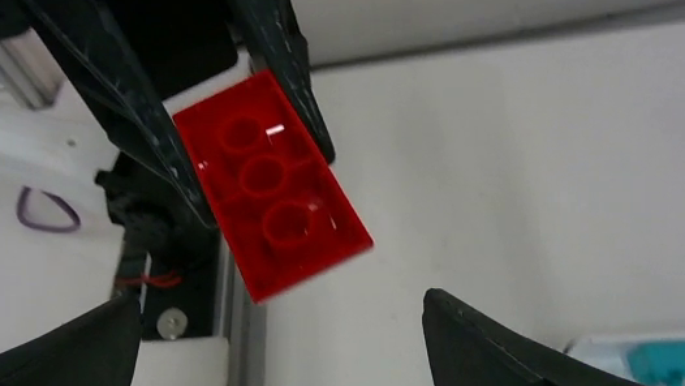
Query: Would the glossy red lego make it through a 0.6 inches-wide passage? Answer yes or no.
Result: No.
Query: Work out how far the glossy red lego is from the camera's viewpoint.
Result: 5 inches.
